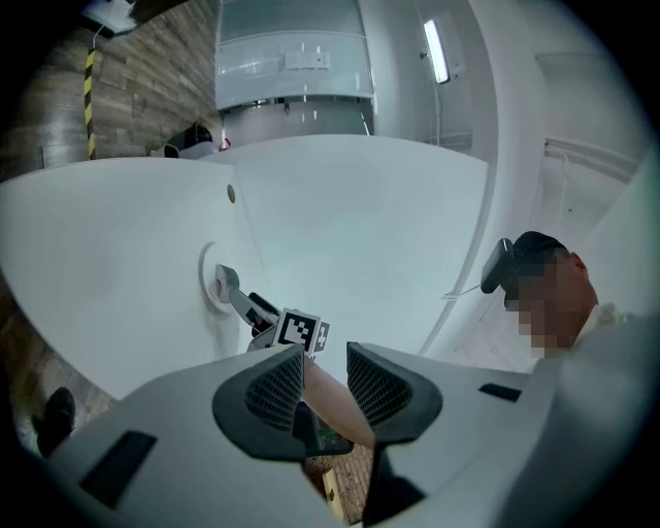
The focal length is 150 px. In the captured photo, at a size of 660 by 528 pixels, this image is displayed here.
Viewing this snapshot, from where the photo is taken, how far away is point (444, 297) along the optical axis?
1.164m

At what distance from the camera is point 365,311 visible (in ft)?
3.241

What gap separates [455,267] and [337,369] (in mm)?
1390

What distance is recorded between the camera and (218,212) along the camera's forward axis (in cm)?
34.5

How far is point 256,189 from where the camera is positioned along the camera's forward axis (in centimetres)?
52.3

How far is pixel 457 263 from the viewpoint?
0.991 m

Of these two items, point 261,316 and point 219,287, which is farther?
point 219,287

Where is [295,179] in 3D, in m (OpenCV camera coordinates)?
(-0.132, -0.318, 0.540)

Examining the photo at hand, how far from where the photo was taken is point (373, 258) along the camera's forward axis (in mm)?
792

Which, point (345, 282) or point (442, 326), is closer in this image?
point (345, 282)

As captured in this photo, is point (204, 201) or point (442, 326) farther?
point (442, 326)

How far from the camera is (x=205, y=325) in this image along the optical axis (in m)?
0.230

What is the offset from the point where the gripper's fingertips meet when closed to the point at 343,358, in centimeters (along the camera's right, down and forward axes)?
(11.3, 79.0, 114.6)

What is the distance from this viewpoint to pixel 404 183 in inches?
24.79

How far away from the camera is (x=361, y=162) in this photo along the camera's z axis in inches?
21.86

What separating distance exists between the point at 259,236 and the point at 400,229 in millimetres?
670

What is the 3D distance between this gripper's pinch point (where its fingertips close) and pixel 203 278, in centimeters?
28.8

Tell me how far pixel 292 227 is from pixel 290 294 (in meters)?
0.355

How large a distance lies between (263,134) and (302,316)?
2821mm

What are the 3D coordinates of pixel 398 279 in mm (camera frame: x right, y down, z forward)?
(421, 101, 912)

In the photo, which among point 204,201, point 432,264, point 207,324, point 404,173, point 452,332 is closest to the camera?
point 207,324

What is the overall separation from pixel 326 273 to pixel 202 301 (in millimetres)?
580

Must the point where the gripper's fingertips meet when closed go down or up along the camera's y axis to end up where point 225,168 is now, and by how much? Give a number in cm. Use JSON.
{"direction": "up", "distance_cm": 35.6}

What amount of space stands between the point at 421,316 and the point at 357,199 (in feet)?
3.785

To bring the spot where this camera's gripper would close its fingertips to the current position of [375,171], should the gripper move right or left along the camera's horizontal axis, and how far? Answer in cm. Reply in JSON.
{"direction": "right", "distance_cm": 18.3}

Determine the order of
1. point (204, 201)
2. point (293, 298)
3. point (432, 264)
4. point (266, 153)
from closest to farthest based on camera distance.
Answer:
point (204, 201)
point (266, 153)
point (293, 298)
point (432, 264)

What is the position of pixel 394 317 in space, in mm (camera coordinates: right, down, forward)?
(488, 407, 1101)
